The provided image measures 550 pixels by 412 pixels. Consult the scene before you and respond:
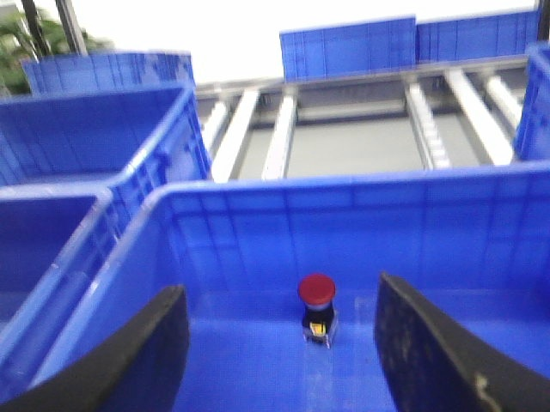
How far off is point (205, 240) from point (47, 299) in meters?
0.180

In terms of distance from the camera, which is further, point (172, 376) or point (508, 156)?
point (508, 156)

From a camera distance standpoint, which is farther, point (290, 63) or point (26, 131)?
point (290, 63)

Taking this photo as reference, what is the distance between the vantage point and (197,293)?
1.732ft

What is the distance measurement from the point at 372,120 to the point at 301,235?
684 mm

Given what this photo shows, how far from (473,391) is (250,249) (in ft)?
1.417

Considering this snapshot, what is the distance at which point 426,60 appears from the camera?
5.619 ft

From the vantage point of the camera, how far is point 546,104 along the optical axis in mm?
572

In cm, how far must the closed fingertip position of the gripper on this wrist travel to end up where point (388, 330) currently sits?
2.8

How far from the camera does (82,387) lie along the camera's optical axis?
69 millimetres

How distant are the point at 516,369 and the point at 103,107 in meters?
0.813

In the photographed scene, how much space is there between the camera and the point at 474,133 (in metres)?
0.772

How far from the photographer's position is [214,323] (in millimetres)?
504

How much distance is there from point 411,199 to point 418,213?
19 millimetres

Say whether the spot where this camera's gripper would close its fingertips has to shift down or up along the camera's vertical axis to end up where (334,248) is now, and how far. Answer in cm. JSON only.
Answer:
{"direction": "down", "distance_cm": 2.7}

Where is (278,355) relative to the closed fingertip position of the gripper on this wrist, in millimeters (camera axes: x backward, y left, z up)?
(-345, -4, -142)

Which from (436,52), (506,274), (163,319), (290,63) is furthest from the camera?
(436,52)

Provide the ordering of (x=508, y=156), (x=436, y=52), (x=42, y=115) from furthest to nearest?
(x=436, y=52) > (x=42, y=115) > (x=508, y=156)

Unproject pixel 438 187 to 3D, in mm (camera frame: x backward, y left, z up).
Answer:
(-415, -162, 8)

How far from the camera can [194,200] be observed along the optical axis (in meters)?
0.460

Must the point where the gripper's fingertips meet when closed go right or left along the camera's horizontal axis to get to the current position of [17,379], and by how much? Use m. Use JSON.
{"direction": "left", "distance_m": 0.192}

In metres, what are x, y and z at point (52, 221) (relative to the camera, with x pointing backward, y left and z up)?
(-0.503, 0.259, -0.029)

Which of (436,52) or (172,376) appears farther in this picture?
(436,52)

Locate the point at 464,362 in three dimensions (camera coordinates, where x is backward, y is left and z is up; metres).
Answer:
(-0.073, -0.033, -0.028)

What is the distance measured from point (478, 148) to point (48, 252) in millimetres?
687

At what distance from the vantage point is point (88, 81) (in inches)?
60.11

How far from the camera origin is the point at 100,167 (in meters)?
0.858
